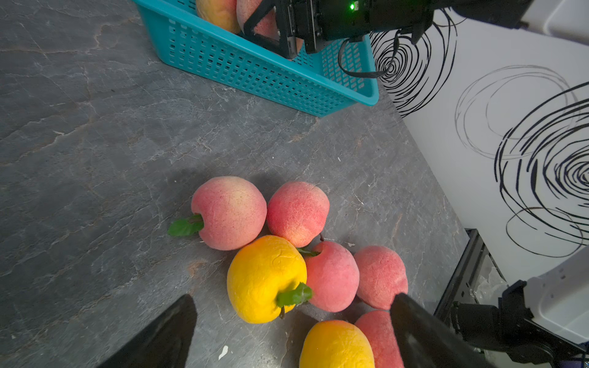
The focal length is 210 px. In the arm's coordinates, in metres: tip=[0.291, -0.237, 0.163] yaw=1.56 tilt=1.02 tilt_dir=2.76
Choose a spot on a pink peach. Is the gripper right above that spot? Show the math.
Pink peach: pixel (332, 269)
Where the gripper would land: (216, 296)
Offset right in the picture ≈ 0.105 m
Offset up in the picture ≈ 0.025 m
Picture right, in the arm's axes = (cos(yaw), sin(yaw)) = (cos(1.56), sin(1.56)) = (0.011, 1.000)
Picture up, in the arm's axes = (-sin(yaw), cos(yaw)) = (-1.000, 0.011)
Move = offset right × picture right + offset up × picture up = 0.105 × (0.011, 1.000) + 0.025 × (-1.000, 0.011) = (-0.024, 0.105) m
New position = tip + move = (0.291, -0.237) + (-0.024, 0.105) = (0.267, -0.132) m
Length of the move = √((-0.024)² + 0.105²) = 0.108 m
Lined up (within 0.02 m)? 0.108 ≥ 0.02, so no
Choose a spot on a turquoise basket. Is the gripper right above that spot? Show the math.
Turquoise basket: pixel (305, 83)
Where the gripper would land: (216, 296)
Offset right in the picture ≈ 0.062 m
Offset up in the picture ≈ 0.250 m
Picture right, in the arm's axes = (cos(yaw), sin(yaw)) = (cos(1.56), sin(1.56)) = (0.011, 1.000)
Picture up, in the arm's axes = (-sin(yaw), cos(yaw)) = (-1.000, 0.011)
Move = offset right × picture right + offset up × picture up = 0.062 × (0.011, 1.000) + 0.250 × (-1.000, 0.011) = (-0.249, 0.065) m
New position = tip + move = (0.291, -0.237) + (-0.249, 0.065) = (0.042, -0.172) m
Length of the move = √((-0.249)² + 0.065²) = 0.257 m
Lined up (within 0.02 m)? 0.257 ≥ 0.02, so no
